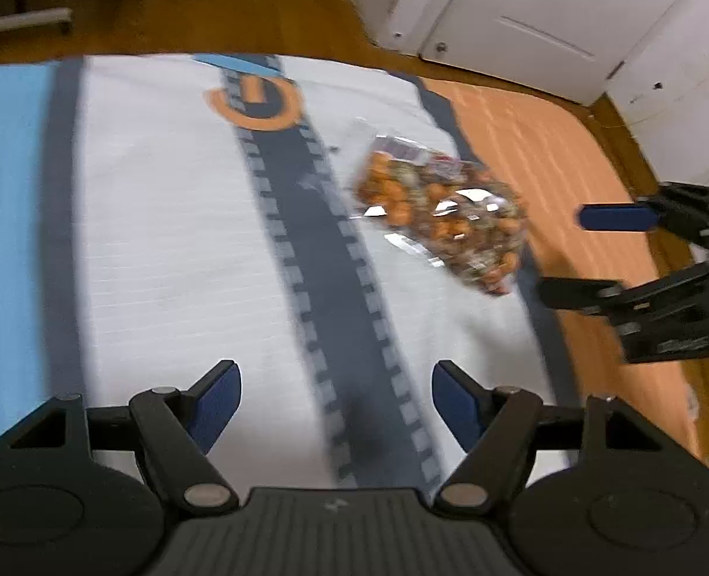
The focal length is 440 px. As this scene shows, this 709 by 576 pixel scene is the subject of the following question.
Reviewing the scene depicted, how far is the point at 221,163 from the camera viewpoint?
0.985 ft

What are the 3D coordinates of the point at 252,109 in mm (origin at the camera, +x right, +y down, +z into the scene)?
(-83, -146, 334)

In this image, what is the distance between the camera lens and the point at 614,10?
1.060 meters

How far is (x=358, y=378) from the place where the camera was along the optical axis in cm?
26.4

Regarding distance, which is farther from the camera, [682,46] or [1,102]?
[682,46]

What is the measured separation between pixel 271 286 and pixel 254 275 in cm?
1.2

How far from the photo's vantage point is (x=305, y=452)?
9.24 inches

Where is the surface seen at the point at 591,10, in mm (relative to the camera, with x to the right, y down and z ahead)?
(788, -883, 1064)

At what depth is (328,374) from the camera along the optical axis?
25.9 centimetres

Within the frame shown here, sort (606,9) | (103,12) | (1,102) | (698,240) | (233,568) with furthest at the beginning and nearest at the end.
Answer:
(606,9), (103,12), (1,102), (698,240), (233,568)

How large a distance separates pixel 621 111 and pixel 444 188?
162.0cm

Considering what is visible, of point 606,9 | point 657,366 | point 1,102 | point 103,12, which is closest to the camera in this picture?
point 1,102

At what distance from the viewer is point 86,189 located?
0.838 ft

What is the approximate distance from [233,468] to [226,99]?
0.927ft

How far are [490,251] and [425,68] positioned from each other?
3.675 feet

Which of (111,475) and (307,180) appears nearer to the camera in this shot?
(111,475)

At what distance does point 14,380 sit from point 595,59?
1774mm

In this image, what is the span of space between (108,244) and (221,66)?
0.208 m

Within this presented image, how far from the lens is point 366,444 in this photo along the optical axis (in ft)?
0.814

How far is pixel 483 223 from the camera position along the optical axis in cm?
31.5

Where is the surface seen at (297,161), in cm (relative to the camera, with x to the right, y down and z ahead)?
(-4.3, -9.6, 32.1)

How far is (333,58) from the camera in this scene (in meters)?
1.087

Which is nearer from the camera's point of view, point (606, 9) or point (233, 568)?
point (233, 568)
